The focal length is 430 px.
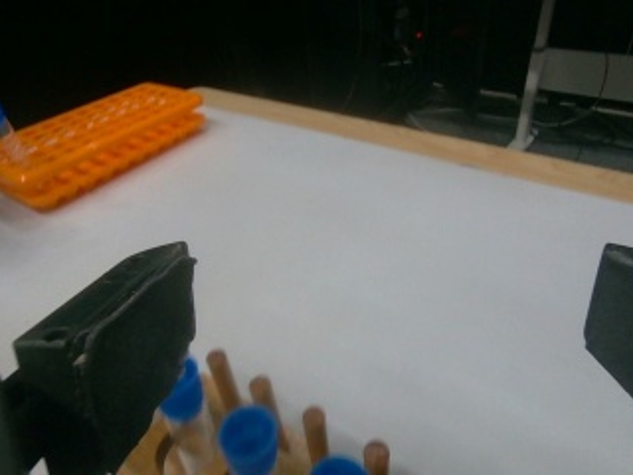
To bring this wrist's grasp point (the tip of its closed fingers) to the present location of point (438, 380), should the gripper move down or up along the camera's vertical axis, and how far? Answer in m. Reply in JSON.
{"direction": "down", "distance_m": 0.082}

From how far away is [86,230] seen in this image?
1.433 ft

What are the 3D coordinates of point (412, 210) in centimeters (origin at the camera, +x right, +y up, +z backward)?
(9.3, 2.6, -40.8)

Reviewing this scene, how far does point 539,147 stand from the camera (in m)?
1.676

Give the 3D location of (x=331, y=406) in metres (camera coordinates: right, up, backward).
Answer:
(0.009, -0.103, -0.261)

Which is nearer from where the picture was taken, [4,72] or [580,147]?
[4,72]

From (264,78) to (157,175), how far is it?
4.390 ft

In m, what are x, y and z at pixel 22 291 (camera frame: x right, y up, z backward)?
(-0.246, -0.046, -0.375)

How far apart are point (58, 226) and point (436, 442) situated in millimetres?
407

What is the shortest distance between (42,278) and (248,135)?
0.958 feet

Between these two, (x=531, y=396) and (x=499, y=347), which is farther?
(x=499, y=347)

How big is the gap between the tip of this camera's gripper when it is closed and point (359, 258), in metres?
0.252

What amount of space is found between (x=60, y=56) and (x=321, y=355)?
4.006 ft

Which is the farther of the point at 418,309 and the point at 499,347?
the point at 418,309

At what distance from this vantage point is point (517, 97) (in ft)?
6.574

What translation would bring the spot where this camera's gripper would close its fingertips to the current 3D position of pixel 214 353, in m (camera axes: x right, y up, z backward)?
(-0.065, -0.047, -0.098)

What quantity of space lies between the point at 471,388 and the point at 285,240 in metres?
0.203

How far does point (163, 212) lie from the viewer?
44.9 cm

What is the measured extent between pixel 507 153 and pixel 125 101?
49.7 cm

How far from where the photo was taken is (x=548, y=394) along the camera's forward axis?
0.249 meters

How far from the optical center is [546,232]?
362 mm

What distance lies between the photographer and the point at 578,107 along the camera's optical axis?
1867mm

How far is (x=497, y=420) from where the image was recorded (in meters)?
0.241

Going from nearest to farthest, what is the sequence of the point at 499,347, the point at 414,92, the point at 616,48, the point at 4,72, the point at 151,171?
the point at 499,347, the point at 151,171, the point at 4,72, the point at 616,48, the point at 414,92

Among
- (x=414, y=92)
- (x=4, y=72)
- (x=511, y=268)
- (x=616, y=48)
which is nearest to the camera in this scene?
(x=511, y=268)

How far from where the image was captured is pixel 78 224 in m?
0.446

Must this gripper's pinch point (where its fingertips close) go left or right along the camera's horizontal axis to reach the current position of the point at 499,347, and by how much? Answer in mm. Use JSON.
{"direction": "right", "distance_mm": 106}
